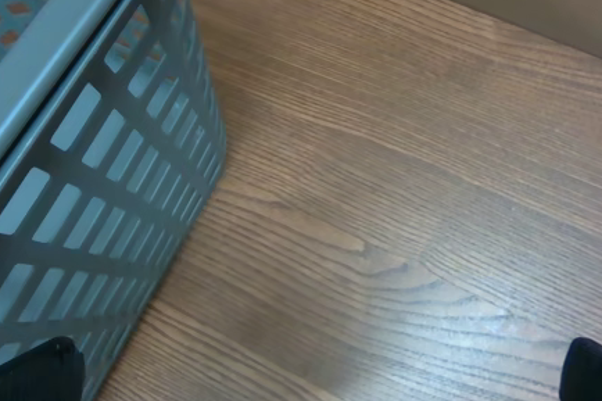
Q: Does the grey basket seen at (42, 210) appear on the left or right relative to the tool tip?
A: left
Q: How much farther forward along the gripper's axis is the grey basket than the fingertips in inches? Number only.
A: 3.0
